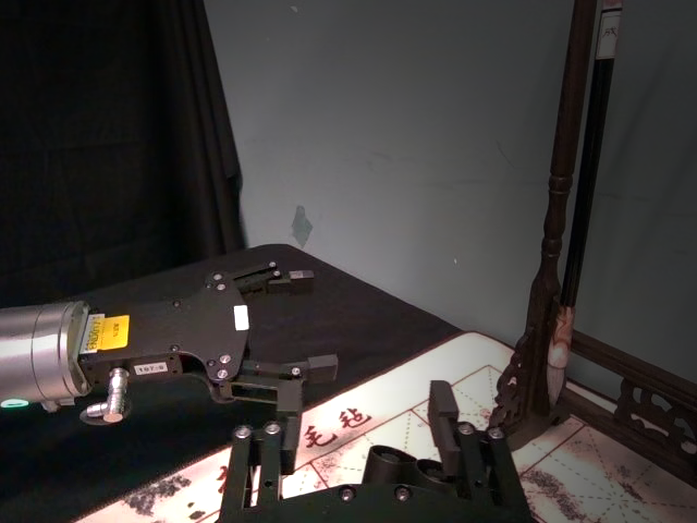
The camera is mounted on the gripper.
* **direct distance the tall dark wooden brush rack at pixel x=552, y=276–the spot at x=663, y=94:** 15.0 cm
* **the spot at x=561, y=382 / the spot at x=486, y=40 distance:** 30.0 cm
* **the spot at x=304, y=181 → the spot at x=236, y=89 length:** 24.8 cm
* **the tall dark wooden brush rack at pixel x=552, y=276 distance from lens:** 27.8 cm
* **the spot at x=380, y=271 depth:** 60.1 cm
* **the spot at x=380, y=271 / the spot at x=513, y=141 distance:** 26.5 cm
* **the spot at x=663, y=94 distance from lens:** 29.1 cm
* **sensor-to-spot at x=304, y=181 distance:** 69.2 cm
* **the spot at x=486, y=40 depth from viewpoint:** 38.6 cm
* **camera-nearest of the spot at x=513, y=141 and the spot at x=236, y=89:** the spot at x=513, y=141
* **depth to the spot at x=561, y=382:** 27.7 cm
